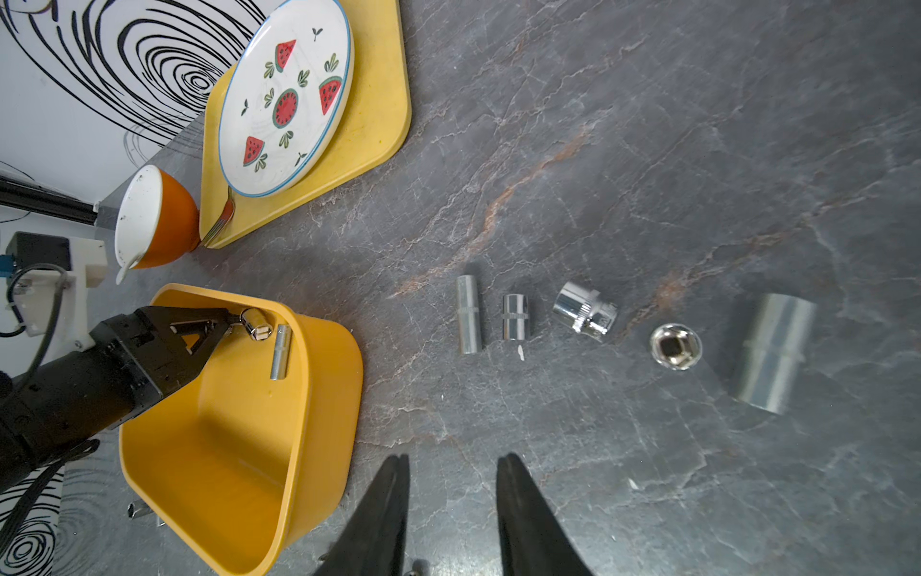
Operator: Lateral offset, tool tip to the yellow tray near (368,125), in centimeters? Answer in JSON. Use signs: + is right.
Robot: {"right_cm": -7.6}
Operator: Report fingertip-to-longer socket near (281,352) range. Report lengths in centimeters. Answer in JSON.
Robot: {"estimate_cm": 24.6}
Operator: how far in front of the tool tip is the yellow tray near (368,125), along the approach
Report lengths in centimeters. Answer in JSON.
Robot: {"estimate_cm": 25.4}
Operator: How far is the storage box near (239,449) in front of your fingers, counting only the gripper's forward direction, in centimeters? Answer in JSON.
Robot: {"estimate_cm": 14.6}
